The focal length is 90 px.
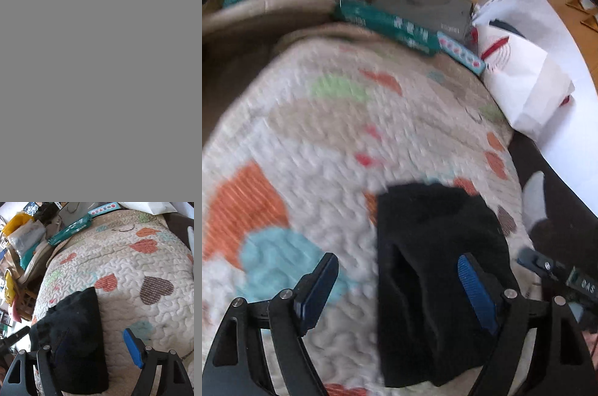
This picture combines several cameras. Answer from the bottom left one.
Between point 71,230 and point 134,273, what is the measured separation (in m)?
0.480

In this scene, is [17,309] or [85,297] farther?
[17,309]

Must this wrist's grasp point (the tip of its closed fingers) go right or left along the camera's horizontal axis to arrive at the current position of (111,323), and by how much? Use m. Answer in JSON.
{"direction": "right", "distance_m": 0.028}

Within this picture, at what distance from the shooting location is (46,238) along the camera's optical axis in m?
0.643

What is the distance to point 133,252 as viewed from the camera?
23.3cm

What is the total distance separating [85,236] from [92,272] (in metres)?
0.344

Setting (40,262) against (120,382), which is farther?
(40,262)

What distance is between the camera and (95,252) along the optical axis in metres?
0.308

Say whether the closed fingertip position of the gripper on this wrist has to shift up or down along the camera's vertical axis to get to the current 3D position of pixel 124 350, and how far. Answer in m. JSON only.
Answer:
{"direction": "down", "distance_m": 0.045}

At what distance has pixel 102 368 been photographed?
0.124 m

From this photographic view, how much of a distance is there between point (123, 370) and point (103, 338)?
0.074m

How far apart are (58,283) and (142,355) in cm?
33.4

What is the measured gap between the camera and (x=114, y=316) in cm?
17.9

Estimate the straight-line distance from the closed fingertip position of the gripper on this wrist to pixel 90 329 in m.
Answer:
0.029

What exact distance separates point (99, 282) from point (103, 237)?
25.7cm

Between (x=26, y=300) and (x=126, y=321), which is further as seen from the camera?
(x=26, y=300)

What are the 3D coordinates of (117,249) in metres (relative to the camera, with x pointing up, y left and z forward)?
(0.168, -0.069, 0.269)

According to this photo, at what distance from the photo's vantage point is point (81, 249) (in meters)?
0.373

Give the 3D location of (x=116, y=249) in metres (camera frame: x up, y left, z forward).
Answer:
(0.168, -0.065, 0.272)

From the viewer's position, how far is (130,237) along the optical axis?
10.59 inches

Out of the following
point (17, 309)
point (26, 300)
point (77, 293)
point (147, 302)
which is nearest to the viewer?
point (147, 302)

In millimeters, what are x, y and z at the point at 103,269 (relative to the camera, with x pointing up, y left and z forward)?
(86, -20, 257)

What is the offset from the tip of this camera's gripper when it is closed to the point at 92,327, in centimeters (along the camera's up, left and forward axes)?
(-0.5, 0.9, 2.8)

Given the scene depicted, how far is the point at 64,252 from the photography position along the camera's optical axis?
0.451 meters

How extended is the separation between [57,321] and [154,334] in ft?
0.622

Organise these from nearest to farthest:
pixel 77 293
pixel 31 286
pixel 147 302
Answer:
pixel 147 302 < pixel 77 293 < pixel 31 286

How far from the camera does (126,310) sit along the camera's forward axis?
0.173m
